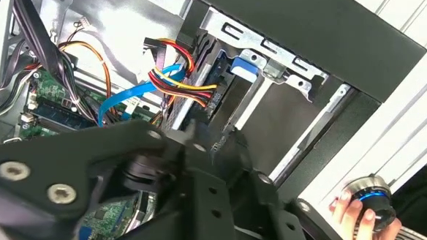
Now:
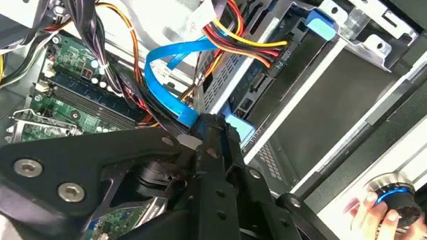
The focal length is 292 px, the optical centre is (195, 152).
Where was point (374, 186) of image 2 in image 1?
[352, 190]
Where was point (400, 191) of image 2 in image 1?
[376, 194]
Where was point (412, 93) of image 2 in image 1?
[333, 122]
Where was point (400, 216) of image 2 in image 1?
[377, 217]
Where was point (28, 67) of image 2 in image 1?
[14, 100]
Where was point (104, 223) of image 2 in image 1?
[97, 235]
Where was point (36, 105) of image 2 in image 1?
[25, 132]
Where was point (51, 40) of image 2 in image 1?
[32, 76]
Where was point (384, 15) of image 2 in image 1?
[294, 61]
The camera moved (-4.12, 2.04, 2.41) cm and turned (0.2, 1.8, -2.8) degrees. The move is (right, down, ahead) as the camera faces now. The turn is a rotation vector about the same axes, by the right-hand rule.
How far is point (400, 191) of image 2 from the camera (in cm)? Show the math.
In image 1: (376, 194)
Lens distortion: small
Corrected for the turn = (376, 194) rotated by (-0.2, -1.8, 2.8) degrees = (361, 203)
Disparity in x = 361 - 400 = -39 px
Pixels from centre = 361 - 195 = 166 px
Depth = (focal length * move right - pixels from centre * move ahead) / disparity = (292 * (-4.12) - 166 * 2.41) / (-39) = (-1203.04 - 400.06) / (-39) = -1603.1 / (-39) = 41.1 cm
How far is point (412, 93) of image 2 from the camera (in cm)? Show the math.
In image 1: (333, 122)
Lens distortion: small
Corrected for the turn = (333, 122) rotated by (-0.2, -1.8, 2.8) degrees = (323, 130)
Disparity in x = 323 - 412 = -89 px
Pixels from centre = 323 - 195 = 128 px
Depth = (focal length * move right - pixels from centre * move ahead) / disparity = (292 * (-4.12) - 128 * 2.41) / (-89) = (-1203.04 - 308.48) / (-89) = -1511.52 / (-89) = 17.0 cm
